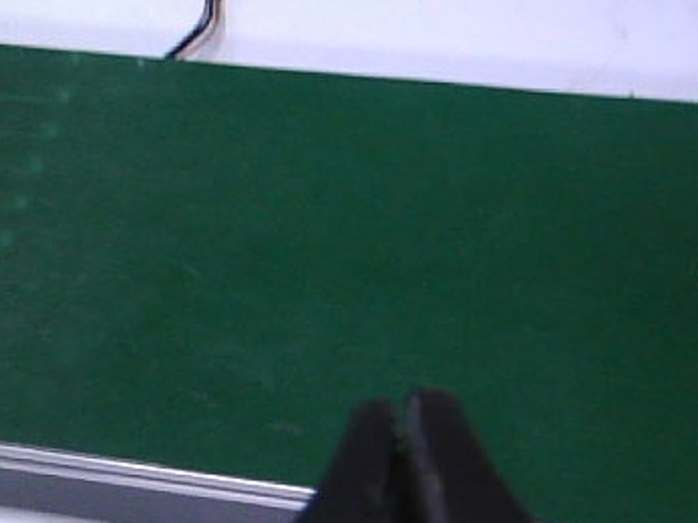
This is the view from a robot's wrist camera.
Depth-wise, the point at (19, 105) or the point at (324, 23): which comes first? the point at (19, 105)
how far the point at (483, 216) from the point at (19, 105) 171 millimetres
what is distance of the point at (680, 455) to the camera 270 millimetres
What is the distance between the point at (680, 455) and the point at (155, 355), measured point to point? 154 millimetres
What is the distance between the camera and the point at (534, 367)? 287 millimetres
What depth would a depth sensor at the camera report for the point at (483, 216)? 314 millimetres
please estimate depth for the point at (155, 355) 304 millimetres
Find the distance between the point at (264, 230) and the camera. 321 millimetres
